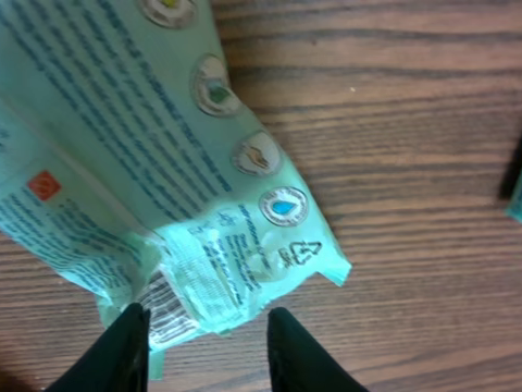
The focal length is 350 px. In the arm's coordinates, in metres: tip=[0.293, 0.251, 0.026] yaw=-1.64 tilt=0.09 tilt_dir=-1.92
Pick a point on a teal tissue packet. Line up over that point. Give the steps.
Teal tissue packet: pixel (58, 105)
Going straight down, the gripper lands at: (212, 282)
Offset right in the picture: about -0.037 m
Offset up in the picture: about 0.056 m
Picture right, in the arm's axes = (cos(yaw), sin(yaw)) = (cos(-1.64), sin(-1.64)) = (-0.069, -0.998)
Picture up, in the arm's axes = (-sin(yaw), cos(yaw)) = (0.998, -0.069)
Move = offset right * picture right + offset up * picture up = -0.037 * (-0.069, -0.998) + 0.056 * (0.998, -0.069) = (0.058, 0.033) m
Goal = tip + move = (0.293, 0.251) + (0.058, 0.033) = (0.351, 0.284) m
Distance to move = sqrt(0.058^2 + 0.033^2) = 0.067 m
Lined up already (within 0.02 m)? 0.067 >= 0.02, so no
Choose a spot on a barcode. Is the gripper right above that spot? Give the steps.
Barcode: pixel (173, 325)
Going straight down, the gripper lands at: (212, 282)
Offset right in the picture: about -0.013 m
Offset up in the picture: about -0.015 m
Picture right, in the arm's axes = (cos(yaw), sin(yaw)) = (cos(-1.64), sin(-1.64)) = (-0.069, -0.998)
Picture up, in the arm's axes = (-sin(yaw), cos(yaw)) = (0.998, -0.069)
Move = offset right * picture right + offset up * picture up = -0.013 * (-0.069, -0.998) + (-0.015) * (0.998, -0.069) = (-0.014, 0.014) m
Goal = tip + move = (0.293, 0.251) + (-0.014, 0.014) = (0.279, 0.265) m
Distance to move = sqrt((-0.014)^2 + 0.014^2) = 0.01980 m
Lined up (within 0.02 m)? 0.01980 < 0.02, so yes
